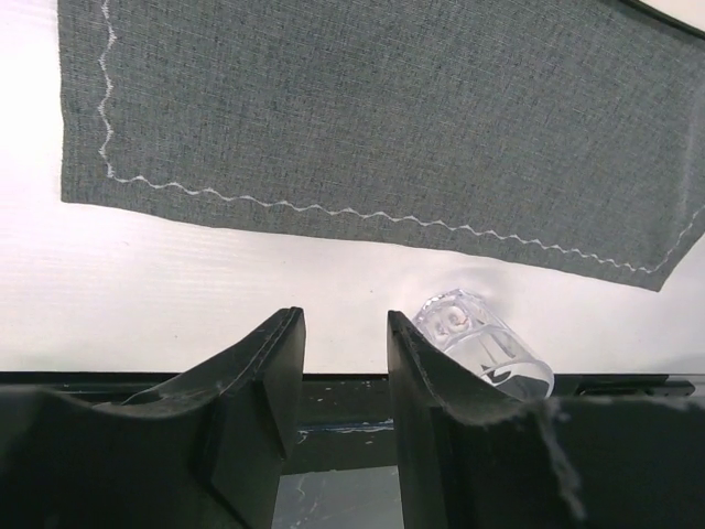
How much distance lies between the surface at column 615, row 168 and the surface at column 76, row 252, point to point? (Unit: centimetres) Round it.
38 cm

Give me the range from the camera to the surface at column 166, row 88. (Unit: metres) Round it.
0.22 m

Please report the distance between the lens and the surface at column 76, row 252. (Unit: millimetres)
259 mm

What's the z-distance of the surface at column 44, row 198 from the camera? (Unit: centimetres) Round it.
24 cm

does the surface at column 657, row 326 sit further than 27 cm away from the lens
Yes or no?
yes

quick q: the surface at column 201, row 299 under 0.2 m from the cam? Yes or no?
no

